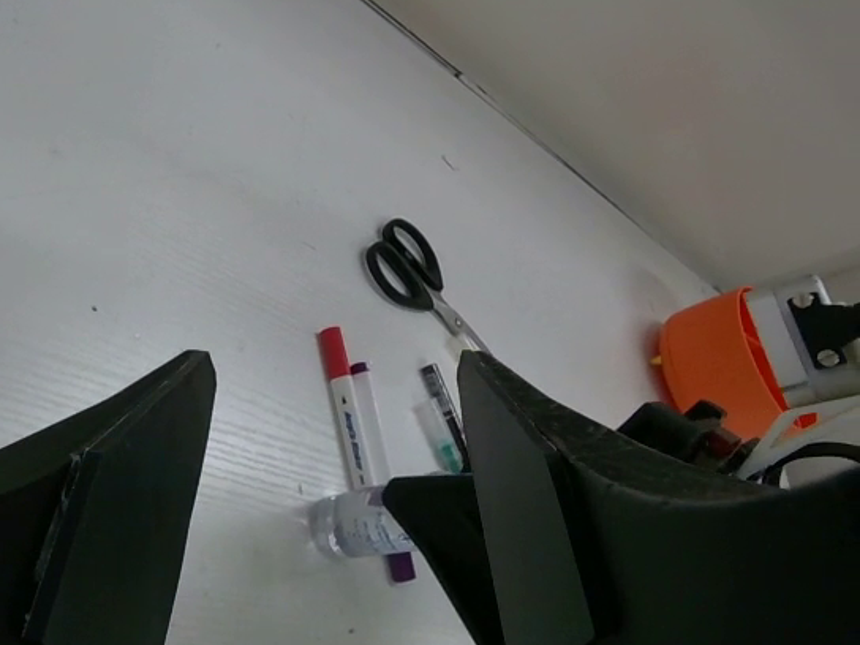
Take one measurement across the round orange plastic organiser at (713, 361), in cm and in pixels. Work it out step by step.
True size ~ 9.5 cm
Opposite edges: (669, 388), (765, 357)
Size in pixels = sqrt((765 - 669)**2 + (388 - 357)**2) = 101 px
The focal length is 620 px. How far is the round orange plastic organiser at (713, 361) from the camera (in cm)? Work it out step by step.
Depth = focal length * true size / size in pixels = 620 * 9.5 / 101 = 58.3 cm
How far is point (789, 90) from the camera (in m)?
0.611
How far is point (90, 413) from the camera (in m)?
0.103
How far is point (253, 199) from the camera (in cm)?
37.0
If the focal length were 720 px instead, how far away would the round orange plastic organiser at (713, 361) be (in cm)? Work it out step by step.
Depth = focal length * true size / size in pixels = 720 * 9.5 / 101 = 67.7 cm
